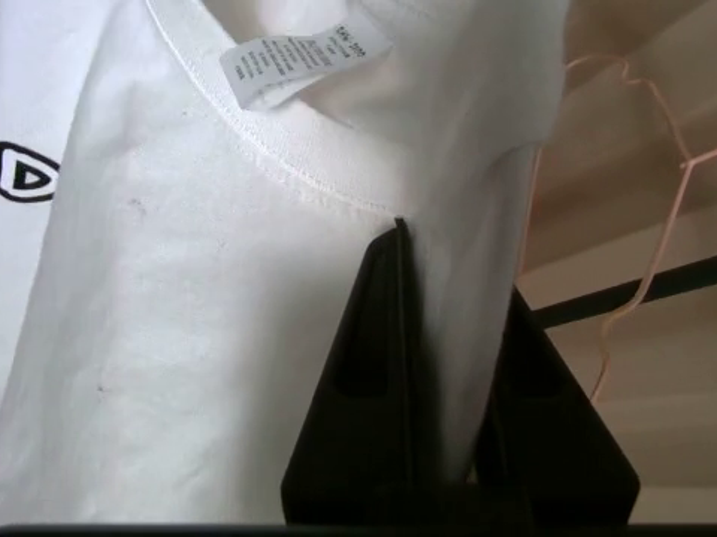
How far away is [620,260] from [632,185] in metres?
0.102

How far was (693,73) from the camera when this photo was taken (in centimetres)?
48.0

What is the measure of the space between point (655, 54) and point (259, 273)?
1.784 ft

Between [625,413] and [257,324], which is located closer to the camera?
[257,324]

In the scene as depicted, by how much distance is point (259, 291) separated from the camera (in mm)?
164

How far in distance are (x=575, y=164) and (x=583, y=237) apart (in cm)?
10.2

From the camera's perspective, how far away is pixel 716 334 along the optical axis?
0.564 m

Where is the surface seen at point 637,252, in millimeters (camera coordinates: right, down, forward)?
(357, -20, 593)

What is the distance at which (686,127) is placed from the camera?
50.3 cm

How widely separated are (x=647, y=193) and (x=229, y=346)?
56.9 centimetres

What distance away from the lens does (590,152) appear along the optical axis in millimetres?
592

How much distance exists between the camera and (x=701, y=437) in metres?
0.625

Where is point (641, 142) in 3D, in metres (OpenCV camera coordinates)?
(0.333, -0.149, 0.543)

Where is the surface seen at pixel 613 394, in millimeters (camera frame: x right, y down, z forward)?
(388, 192, 706)

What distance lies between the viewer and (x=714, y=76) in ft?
1.535

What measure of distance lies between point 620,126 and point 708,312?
25.6 centimetres

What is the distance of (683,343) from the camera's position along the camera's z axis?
59.9 cm

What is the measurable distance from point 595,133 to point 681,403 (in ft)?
1.272

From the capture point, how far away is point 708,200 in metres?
0.512
